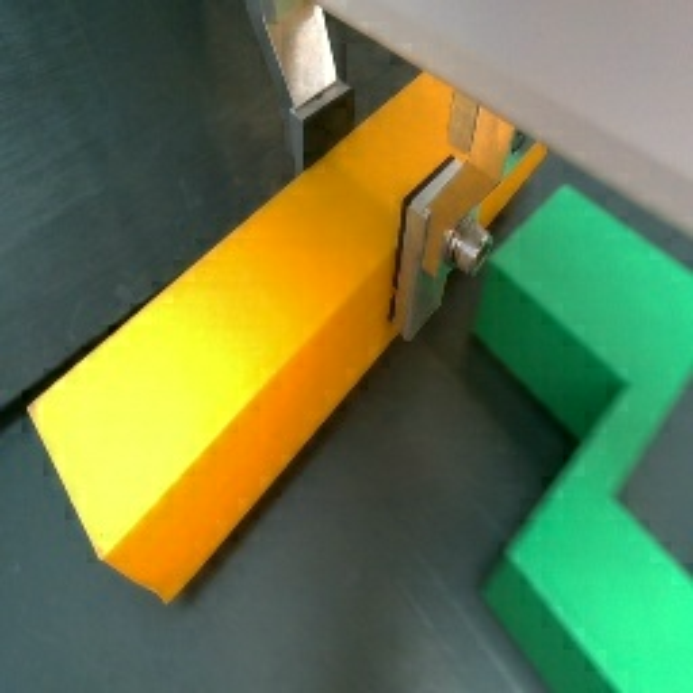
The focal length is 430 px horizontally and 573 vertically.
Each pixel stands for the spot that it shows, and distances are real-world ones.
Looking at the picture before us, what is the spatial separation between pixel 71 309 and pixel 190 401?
0.090m

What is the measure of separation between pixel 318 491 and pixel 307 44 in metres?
0.103

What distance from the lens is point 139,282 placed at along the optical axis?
6.56 inches

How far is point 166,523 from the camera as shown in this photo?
0.314 feet

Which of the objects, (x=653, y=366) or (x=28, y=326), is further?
(x=28, y=326)

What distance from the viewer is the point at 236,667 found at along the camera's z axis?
4.64 inches

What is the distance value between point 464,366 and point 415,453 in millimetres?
34

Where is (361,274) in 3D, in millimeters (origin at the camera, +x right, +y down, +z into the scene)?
(6, -15, 113)

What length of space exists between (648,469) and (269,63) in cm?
15.5

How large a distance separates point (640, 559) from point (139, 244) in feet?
0.580

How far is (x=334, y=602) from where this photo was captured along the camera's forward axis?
125mm

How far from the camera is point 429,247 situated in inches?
4.46

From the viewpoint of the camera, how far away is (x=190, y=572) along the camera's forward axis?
0.387 ft

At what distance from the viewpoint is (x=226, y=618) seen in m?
0.124

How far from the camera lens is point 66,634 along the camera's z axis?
0.123 meters

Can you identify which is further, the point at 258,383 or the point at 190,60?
the point at 190,60

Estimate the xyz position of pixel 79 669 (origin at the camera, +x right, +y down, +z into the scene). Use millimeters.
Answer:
(-73, 68, 119)

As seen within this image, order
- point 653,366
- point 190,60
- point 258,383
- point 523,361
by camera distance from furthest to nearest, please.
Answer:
point 190,60 > point 523,361 > point 653,366 > point 258,383

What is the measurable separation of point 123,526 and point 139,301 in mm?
98

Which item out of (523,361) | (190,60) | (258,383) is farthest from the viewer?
(190,60)

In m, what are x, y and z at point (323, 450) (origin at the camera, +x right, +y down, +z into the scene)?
(-0.005, 0.026, 0.147)

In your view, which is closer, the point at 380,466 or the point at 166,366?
the point at 166,366

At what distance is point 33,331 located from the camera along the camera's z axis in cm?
15.1
